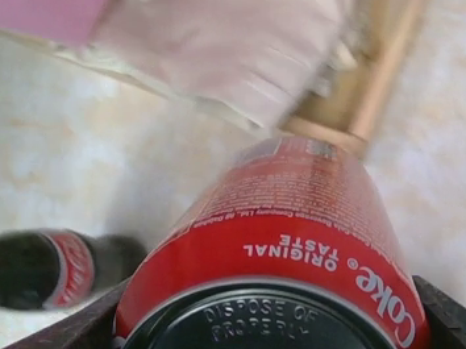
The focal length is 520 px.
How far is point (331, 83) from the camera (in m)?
0.458
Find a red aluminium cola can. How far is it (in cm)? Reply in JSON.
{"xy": [273, 331], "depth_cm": 8.9}
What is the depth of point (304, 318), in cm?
8.8
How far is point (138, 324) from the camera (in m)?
0.090
